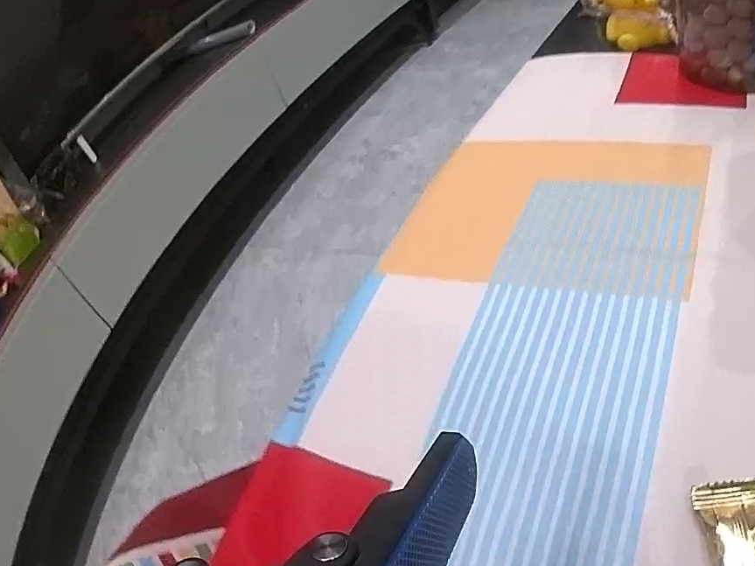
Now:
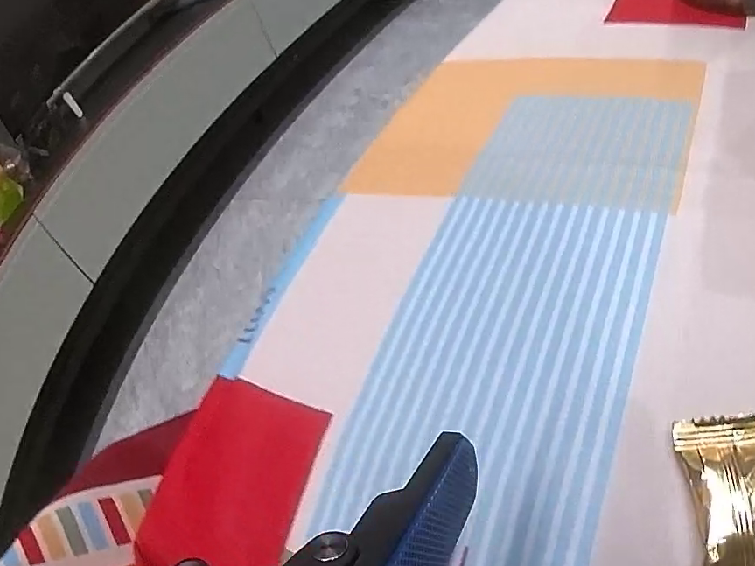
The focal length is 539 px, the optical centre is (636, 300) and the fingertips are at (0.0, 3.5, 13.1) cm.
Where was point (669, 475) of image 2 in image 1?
[689, 529]
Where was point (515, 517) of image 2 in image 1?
[562, 564]
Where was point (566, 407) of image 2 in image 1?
[601, 473]
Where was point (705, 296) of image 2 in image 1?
[715, 374]
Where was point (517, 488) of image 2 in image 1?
[563, 539]
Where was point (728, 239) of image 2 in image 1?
[734, 321]
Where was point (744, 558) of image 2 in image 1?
out of view
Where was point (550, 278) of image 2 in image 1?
[581, 362]
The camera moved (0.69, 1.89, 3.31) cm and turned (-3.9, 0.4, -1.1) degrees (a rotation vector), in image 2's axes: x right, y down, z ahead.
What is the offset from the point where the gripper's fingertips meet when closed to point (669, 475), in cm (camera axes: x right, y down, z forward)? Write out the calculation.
Same point in image 1: (689, 529)
Lens distortion: too large to triangulate
Estimated depth ≈ 16.2 cm
Right of the camera ≈ 1.0 cm
Down from the camera ≈ 5.5 cm
Offset = (right, down, depth) − fingertips = (1.0, 5.5, 16.2) − (0.0, 3.5, 13.1) = (1.0, 2.0, 3.1) cm
Between the fingers? no
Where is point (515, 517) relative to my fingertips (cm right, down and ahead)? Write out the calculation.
Same point in image 1: (562, 564)
Lens distortion: significant, but it mostly cancels in the depth
With the camera's turn undone = (562, 564) rotated by (3.9, -0.4, 1.1) degrees = (556, 519)
Disparity in x = 556 − 515 = 41 px
Pixels from centre = 556 − 636 = -80 px
Depth = (focal length × move right − pixels from centre × move ahead) / disparity = (539 × 0.69 − (-80) × 3.31) / 41 = (371.91 − (-264.8)) / 41 = 636.71 / 41 = 15.5 cm
Right of the camera ≈ -3.7 cm
Down from the camera ≈ 6.8 cm
Offset = (right, down, depth) − fingertips = (-3.7, 6.8, 15.5) − (0.0, 3.5, 13.1) = (-3.7, 3.3, 2.4) cm
Between the fingers? no
